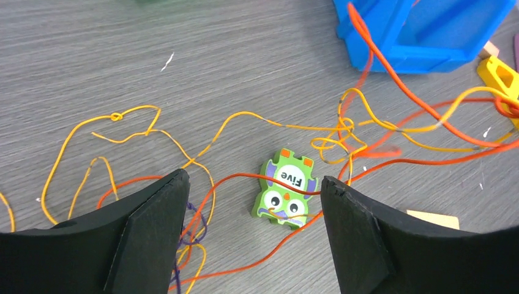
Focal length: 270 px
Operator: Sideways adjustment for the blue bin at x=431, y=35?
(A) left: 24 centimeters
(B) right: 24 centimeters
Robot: (B)
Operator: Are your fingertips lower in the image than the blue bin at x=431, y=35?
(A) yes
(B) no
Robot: (A)
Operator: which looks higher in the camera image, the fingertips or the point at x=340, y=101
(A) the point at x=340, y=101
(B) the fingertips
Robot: (A)
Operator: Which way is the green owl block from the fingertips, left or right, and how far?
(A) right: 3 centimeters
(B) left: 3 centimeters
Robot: (A)
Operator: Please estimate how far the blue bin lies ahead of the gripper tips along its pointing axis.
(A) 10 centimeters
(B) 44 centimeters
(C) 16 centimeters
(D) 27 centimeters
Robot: (D)
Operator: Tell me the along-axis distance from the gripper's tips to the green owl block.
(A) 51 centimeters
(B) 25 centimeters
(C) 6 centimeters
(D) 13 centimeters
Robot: (C)
